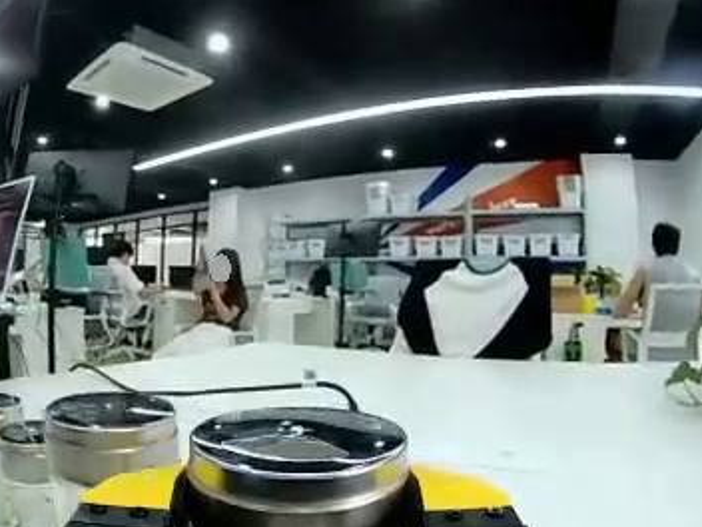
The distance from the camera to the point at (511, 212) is 4.63 m.
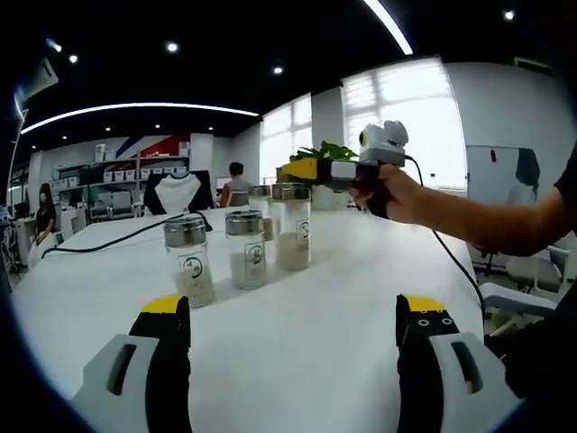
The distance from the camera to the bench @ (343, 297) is 0.19 m.
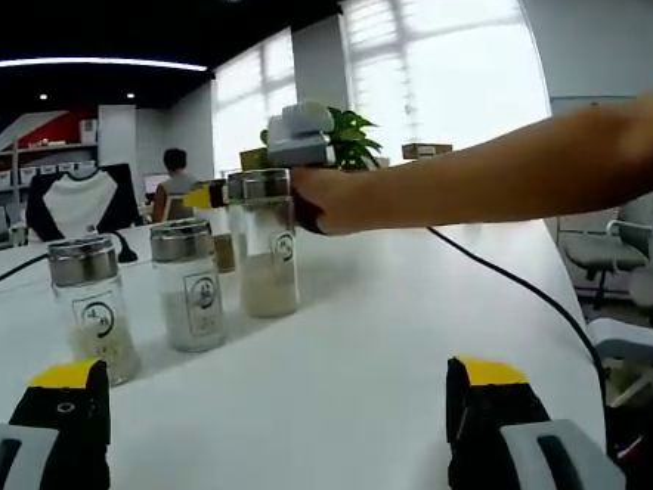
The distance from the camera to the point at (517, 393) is 0.08 m.
